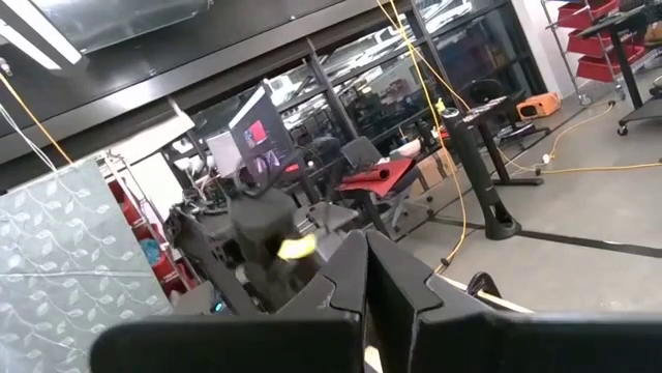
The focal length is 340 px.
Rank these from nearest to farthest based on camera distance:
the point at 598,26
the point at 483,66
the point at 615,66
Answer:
1. the point at 598,26
2. the point at 615,66
3. the point at 483,66

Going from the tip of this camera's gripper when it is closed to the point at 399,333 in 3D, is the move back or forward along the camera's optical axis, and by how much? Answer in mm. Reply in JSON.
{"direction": "back", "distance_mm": 40}

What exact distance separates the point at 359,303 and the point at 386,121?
3.962m

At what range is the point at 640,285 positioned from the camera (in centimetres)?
149.2

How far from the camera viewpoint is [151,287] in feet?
6.426

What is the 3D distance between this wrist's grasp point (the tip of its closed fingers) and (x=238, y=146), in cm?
144.6

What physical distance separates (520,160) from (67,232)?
3865 millimetres

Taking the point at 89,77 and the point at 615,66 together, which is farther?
the point at 615,66

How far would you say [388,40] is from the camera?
396.3cm

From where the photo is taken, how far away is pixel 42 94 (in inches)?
110.72

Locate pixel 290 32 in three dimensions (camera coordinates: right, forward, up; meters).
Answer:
(-0.509, 3.548, 1.626)

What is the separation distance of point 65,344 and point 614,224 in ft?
10.396

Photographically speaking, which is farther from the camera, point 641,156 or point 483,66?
point 483,66

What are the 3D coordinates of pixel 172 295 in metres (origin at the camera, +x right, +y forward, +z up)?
(-1.035, 2.080, -0.683)

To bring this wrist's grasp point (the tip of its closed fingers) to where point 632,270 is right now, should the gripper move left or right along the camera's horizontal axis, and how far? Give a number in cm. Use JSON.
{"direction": "right", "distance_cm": 139.2}

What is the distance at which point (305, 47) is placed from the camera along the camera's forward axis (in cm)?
364.7

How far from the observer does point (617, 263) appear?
5.475 feet

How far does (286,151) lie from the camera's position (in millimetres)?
1125

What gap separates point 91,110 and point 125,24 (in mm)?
804

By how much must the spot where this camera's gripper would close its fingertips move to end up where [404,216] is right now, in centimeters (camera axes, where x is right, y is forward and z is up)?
(71.7, 354.9, -30.6)

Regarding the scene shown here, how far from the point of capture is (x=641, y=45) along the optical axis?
312.5 cm

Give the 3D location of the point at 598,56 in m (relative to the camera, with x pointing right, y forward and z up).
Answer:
(2.852, 3.642, 1.420)

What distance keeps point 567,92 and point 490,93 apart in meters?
1.453

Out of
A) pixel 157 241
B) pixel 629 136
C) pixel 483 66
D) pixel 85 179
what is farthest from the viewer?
pixel 483 66

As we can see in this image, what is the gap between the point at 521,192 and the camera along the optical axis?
2.916m

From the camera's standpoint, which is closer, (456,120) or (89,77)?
(456,120)

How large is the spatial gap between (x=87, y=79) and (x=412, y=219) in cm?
330.2
